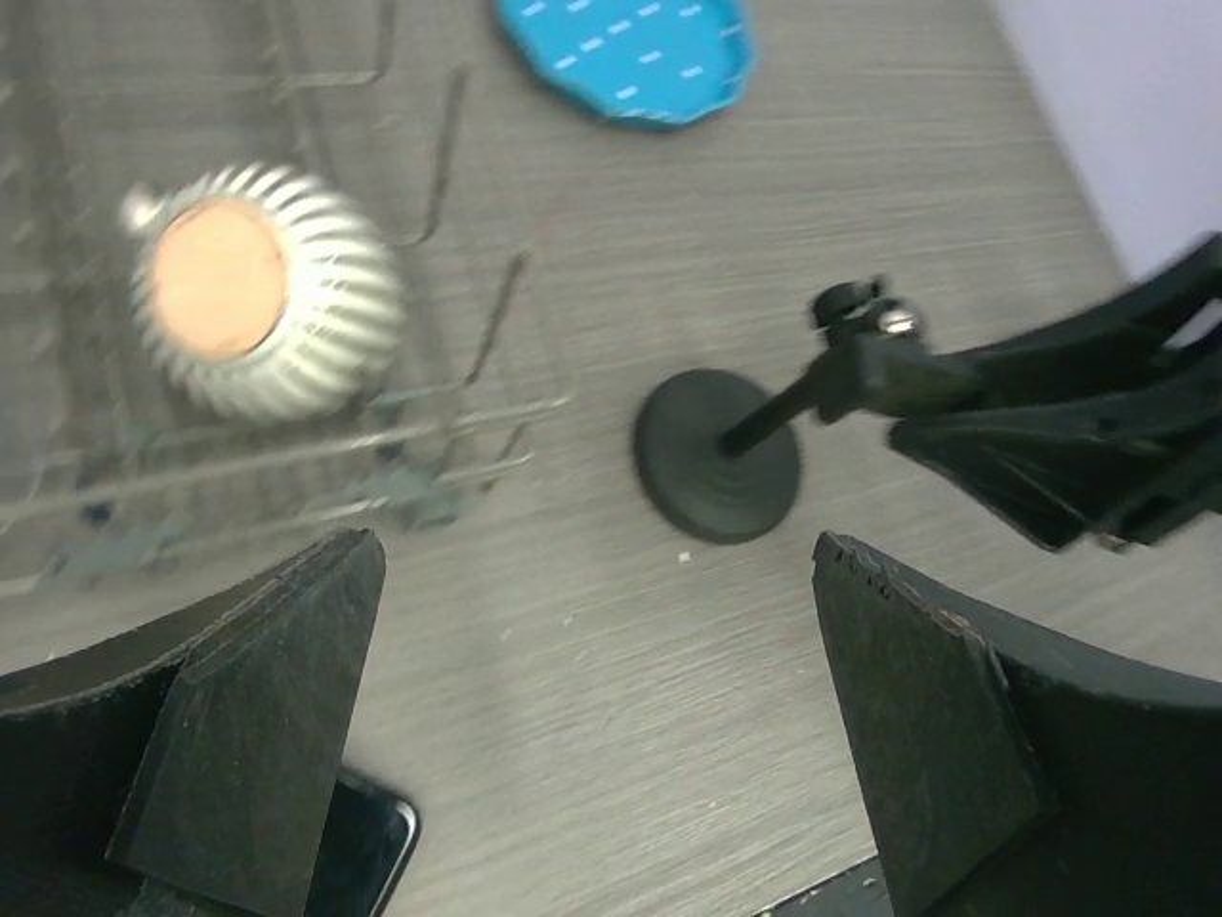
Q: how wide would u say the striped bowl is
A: 0.103 meters
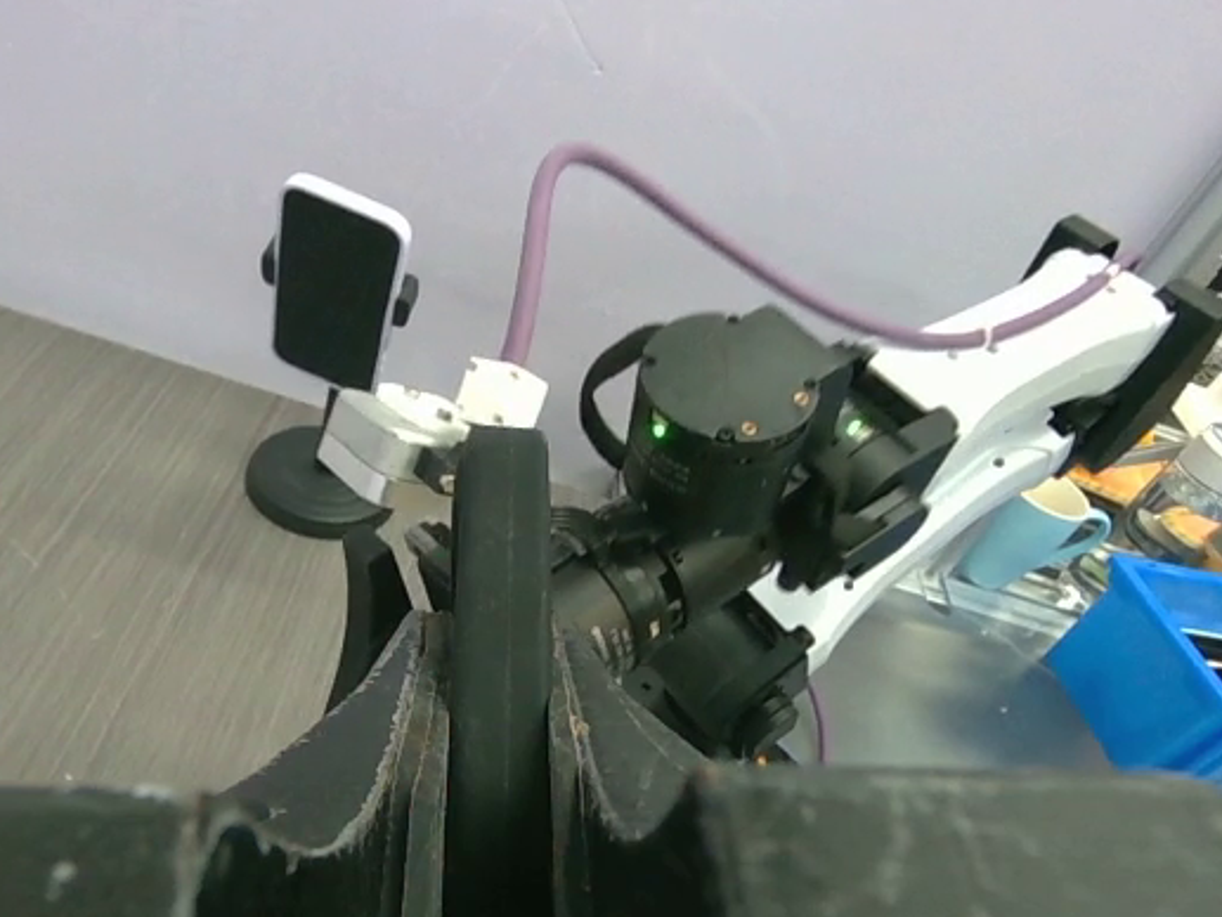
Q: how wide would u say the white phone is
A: 0.084 meters
